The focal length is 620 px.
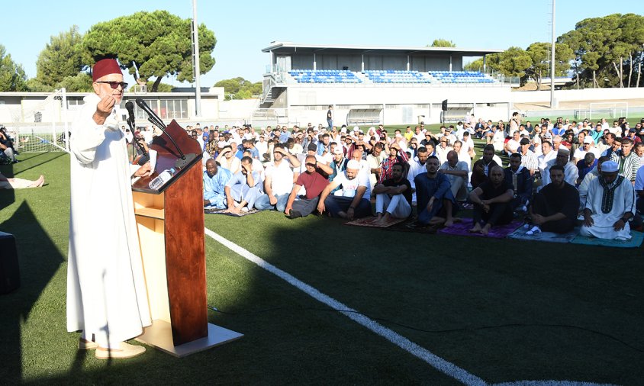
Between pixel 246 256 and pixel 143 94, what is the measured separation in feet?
145

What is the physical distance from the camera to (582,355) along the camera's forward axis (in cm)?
407

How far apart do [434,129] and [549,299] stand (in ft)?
114

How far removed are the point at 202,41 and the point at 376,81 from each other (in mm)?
18872

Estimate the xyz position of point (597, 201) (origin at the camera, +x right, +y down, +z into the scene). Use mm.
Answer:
(3627, 116, 8234)

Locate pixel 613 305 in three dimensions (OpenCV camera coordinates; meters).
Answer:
(2.43, 0.94, 5.20)

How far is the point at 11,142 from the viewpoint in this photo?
22.3 m

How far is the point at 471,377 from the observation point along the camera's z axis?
12.1 ft

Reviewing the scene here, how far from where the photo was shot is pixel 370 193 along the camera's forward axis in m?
10.2

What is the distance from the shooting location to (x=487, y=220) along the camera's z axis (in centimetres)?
864

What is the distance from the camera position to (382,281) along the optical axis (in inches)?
237

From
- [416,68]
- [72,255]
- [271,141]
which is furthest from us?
[416,68]

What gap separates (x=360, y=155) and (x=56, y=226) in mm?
4844

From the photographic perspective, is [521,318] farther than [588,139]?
No

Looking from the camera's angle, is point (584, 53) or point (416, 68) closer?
point (416, 68)

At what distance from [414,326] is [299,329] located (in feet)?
2.83

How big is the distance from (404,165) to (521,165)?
2.85 metres

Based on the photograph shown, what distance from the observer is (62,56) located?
5944 centimetres

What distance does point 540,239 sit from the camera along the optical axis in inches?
310

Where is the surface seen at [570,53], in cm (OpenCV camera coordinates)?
(2881, -1615, 7244)

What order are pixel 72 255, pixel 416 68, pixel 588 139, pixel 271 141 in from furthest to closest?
pixel 416 68, pixel 271 141, pixel 588 139, pixel 72 255

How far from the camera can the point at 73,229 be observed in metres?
3.70

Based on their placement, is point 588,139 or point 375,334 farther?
point 588,139
